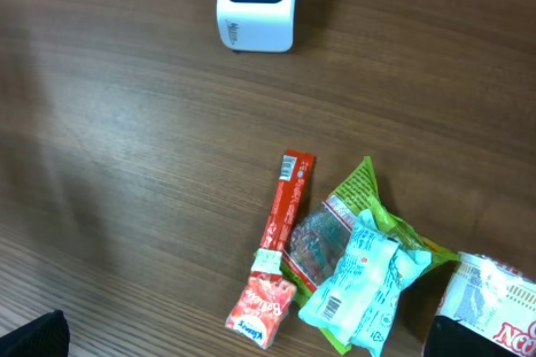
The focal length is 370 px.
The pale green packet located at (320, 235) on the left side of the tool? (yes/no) no
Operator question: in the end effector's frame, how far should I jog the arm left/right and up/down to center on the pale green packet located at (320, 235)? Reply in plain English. The in-plane displacement from the gripper axis to the pale green packet located at (320, 235) amounts to 7.7 centimeters right and 13.1 centimeters down.
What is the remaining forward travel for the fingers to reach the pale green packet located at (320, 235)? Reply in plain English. Along where the gripper points, the separation between its tips and the pale green packet located at (320, 235) is 27.1 centimeters.
